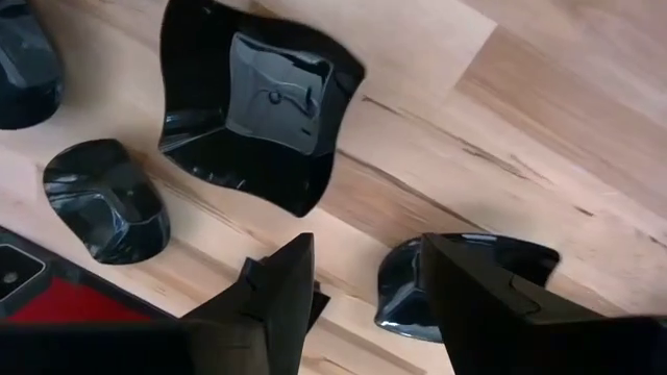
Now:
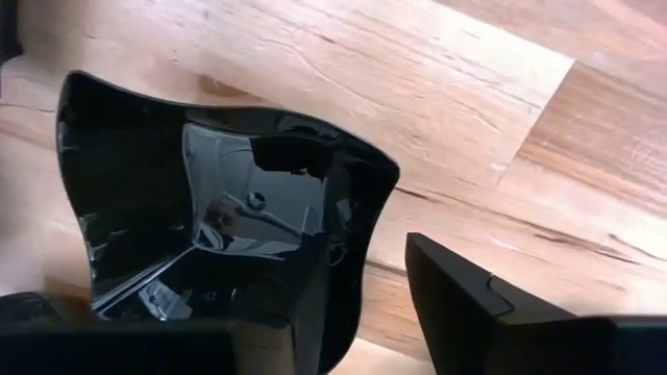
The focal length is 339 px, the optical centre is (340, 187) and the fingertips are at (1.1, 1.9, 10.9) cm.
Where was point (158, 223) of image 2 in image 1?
[208, 105]
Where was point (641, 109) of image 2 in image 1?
[537, 65]
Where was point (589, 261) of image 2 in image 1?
[497, 174]
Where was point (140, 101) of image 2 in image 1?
[213, 5]
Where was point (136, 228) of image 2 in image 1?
[195, 105]
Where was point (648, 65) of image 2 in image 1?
[543, 34]
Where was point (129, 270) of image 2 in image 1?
[187, 131]
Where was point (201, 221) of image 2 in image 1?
[233, 109]
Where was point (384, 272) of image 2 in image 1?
[356, 164]
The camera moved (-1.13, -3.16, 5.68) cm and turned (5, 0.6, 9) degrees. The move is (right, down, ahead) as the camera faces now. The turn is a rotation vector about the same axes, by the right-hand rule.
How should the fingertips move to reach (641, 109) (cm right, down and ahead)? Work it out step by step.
In image 1: (537, 65)
Lens distortion: small
With the camera's turn undone = (537, 65) rotated by (-5, -0.6, -9) degrees = (508, 70)
Parallax in x = 508 - 641 = -133 px
Pixels from centre = 508 - 340 = 168 px
Depth = (focal length * move right - pixels from centre * move ahead) / parallax = (339 * (-1.13) - 168 * 5.68) / (-133) = (-383.07 - 954.24) / (-133) = -1337.31 / (-133) = 10.1 cm
Right of the camera = (x - centre x) * depth / focal length = (641 - 340) * 10.1 / 339 = 9.0 cm
Down from the camera = (y - centre y) * depth / focal length = (109 - 187) * 10.1 / 339 = -2.3 cm
Offset = (right, down, depth) - fingertips = (9.0, -2.3, 10.1) - (1.1, 1.9, 10.9) = (7.9, -4.2, -0.8) cm
If I closed now, would that point be between the fingertips? no
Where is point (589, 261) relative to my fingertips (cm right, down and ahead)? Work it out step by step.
In image 1: (497, 174)
Lens distortion: small
With the camera's turn undone = (497, 174) rotated by (-5, -0.6, -9) degrees = (491, 180)
Parallax in x = 491 - 589 = -98 px
Pixels from centre = 491 - 340 = 151 px
Depth = (focal length * move right - pixels from centre * move ahead) / parallax = (339 * (-1.13) - 151 * 5.68) / (-98) = (-383.07 - 857.68) / (-98) = -1240.75 / (-98) = 12.7 cm
Right of the camera = (x - centre x) * depth / focal length = (589 - 340) * 12.7 / 339 = 9.3 cm
Down from the camera = (y - centre y) * depth / focal length = (261 - 187) * 12.7 / 339 = 2.8 cm
Offset = (right, down, depth) - fingertips = (9.3, 2.8, 12.7) - (1.1, 1.9, 10.9) = (8.2, 0.9, 1.8) cm
If I closed now, would that point be between the fingertips? no
